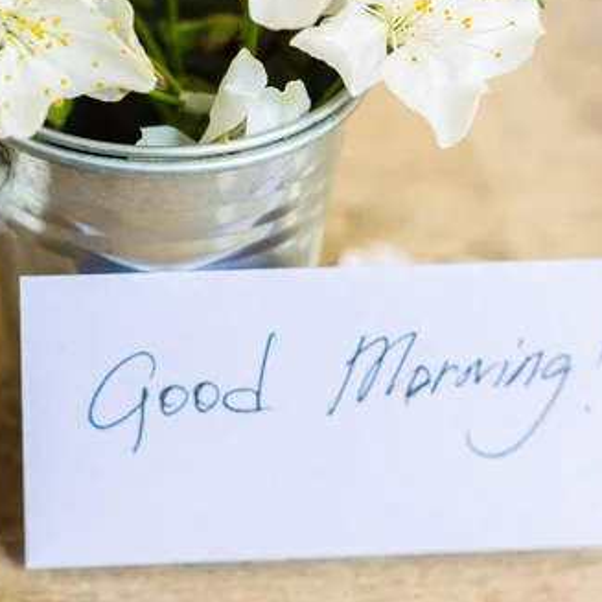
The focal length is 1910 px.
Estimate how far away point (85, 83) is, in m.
0.275
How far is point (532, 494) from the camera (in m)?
0.326
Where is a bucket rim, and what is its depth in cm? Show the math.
Position in the image: (188, 155)
Edges: (4, 144), (350, 115)
Size in the image = √((350 − 4)² + (144 − 115)²) = 347 px
Real size ≈ 5.2 cm
Depth = focal length × real size / size in the image = 1910 × 5.2 / 347 = 28.6 cm
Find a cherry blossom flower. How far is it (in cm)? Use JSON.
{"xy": [424, 19], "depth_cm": 28.3}
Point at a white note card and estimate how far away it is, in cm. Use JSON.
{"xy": [332, 415], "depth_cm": 31.6}
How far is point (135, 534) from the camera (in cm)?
31.9
